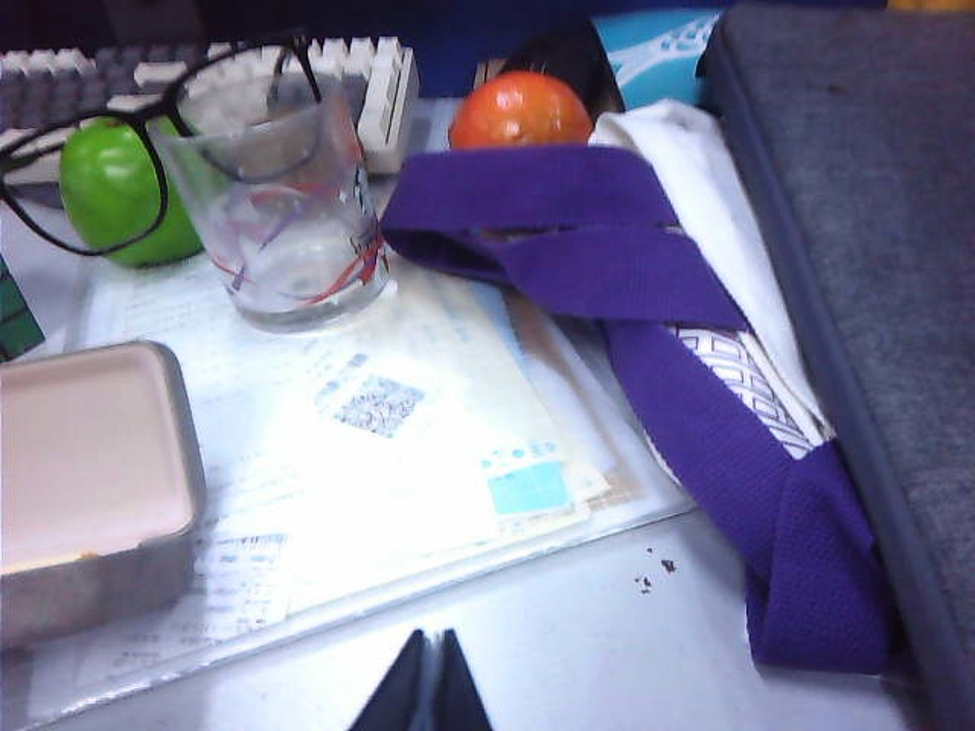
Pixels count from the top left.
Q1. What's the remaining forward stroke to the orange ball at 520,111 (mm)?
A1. 303 mm

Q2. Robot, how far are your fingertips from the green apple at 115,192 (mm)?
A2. 322 mm

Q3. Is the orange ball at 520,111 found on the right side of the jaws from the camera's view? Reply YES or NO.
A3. YES

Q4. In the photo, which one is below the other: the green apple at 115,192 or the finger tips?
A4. the finger tips

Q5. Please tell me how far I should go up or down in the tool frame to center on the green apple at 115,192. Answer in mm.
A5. down 24 mm

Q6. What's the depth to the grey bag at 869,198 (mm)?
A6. 253 mm

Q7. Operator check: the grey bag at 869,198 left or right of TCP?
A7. right

